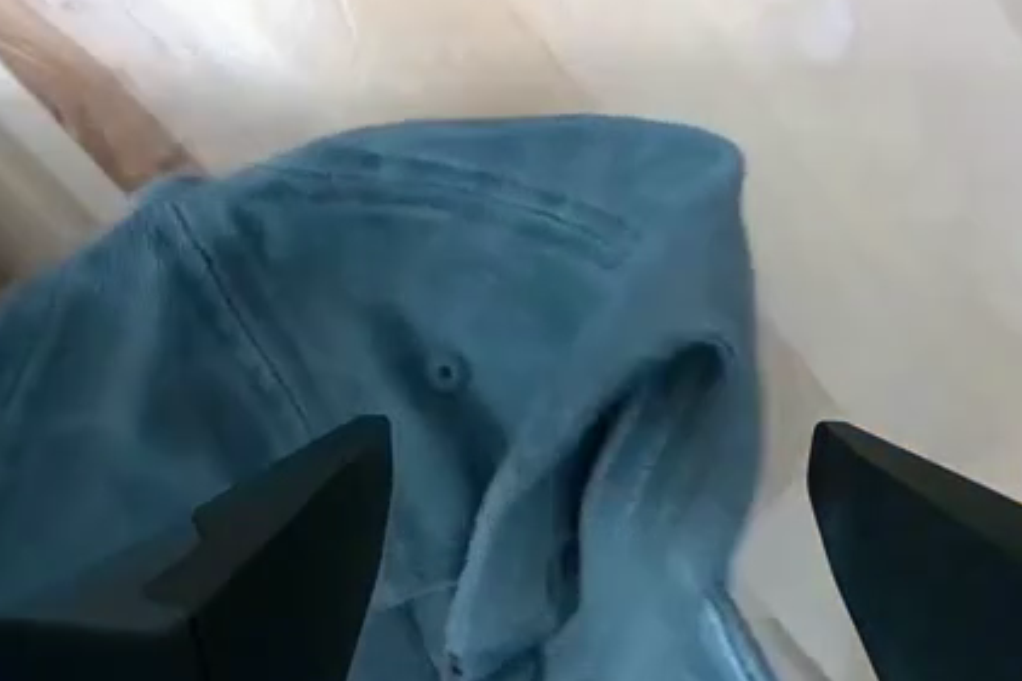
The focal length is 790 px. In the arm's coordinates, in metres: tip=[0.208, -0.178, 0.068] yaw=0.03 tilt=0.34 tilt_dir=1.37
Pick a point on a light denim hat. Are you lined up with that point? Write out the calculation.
Light denim hat: at (471, 342)
Going straight down, the gripper lands at: (579, 416)
Error right in the picture ≈ -0.022 m
Error up in the picture ≈ 0.015 m
Picture right, in the arm's axes = (cos(yaw), sin(yaw)) = (cos(0.03), sin(0.03)) = (1.000, 0.030)
Picture up, in the arm's axes = (-sin(yaw), cos(yaw)) = (-0.030, 1.000)
Move = error right × picture right + error up × picture up = -0.022 × (1.000, 0.030) + 0.015 × (-0.030, 1.000) = (-0.022, 0.014) m
Goal = tip + move = (0.208, -0.178) + (-0.022, 0.014) = (0.186, -0.164) m
Distance to move = √((-0.022)² + 0.014²) = 0.026 m
Lined up (within 0.02 m)? 0.026 ≥ 0.02, so no
